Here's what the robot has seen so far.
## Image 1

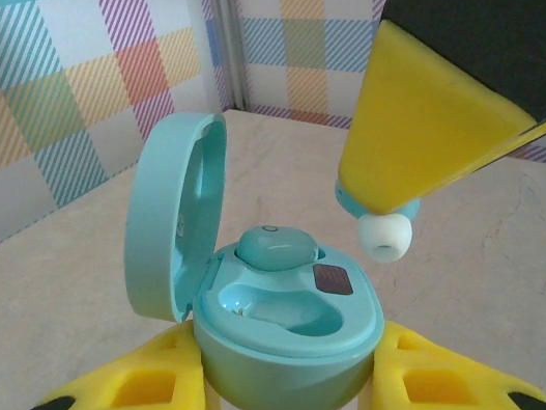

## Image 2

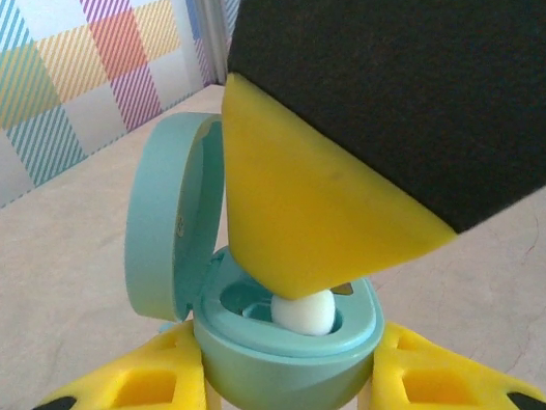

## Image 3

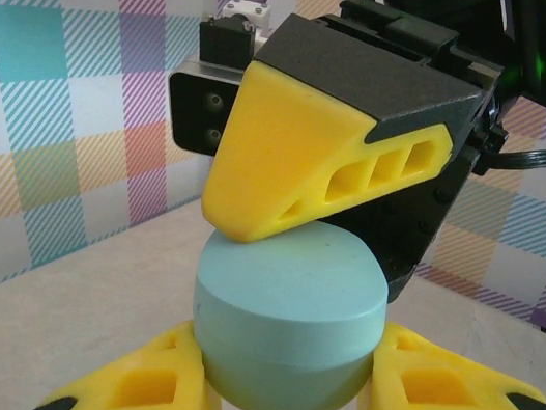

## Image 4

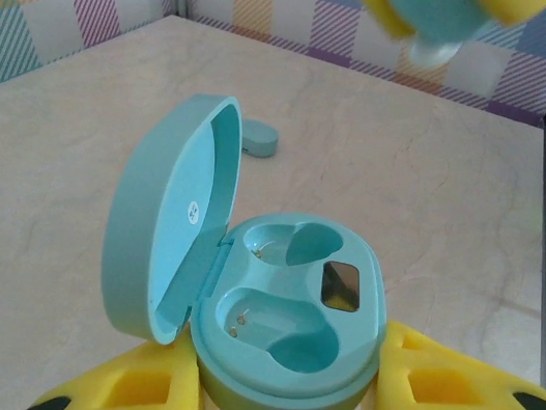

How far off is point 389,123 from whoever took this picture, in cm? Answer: Its depth is about 57.8 centimeters.
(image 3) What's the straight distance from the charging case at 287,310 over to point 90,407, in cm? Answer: ~3.3 centimeters
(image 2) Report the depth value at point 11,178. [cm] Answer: It's roughly 55.5 centimeters from the lens.
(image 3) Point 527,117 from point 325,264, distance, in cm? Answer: Roughly 63.2 centimeters.
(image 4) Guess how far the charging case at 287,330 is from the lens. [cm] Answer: Approximately 8.3 centimeters.
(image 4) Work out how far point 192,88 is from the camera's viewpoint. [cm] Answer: I'd say 59.9 centimeters.
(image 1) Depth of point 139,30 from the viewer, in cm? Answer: Roughly 65.4 centimeters from the viewpoint.
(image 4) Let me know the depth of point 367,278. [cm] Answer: Somewhere near 9.2 centimeters.
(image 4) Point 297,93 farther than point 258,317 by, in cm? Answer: 53.0 centimeters farther.
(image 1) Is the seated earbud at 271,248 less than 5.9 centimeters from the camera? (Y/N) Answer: N.
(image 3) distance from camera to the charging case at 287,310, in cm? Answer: 6.9 centimeters, roughly.
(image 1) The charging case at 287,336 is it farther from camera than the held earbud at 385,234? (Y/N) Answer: N.
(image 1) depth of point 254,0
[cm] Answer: 75.5 centimeters, roughly.
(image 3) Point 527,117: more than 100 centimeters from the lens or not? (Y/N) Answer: N.
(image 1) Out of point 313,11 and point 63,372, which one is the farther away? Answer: Point 313,11.
